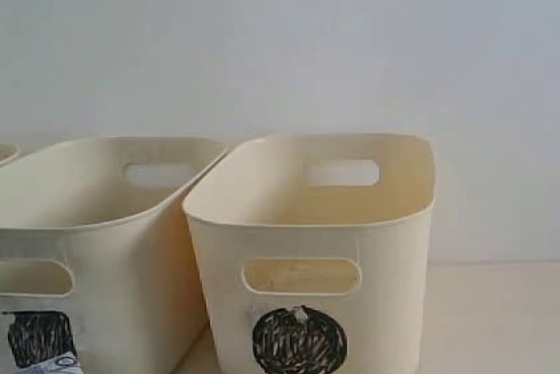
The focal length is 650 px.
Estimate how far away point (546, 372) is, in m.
0.513
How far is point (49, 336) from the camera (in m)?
0.469
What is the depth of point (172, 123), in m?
0.639
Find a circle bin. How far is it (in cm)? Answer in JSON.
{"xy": [322, 193], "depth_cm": 65.0}
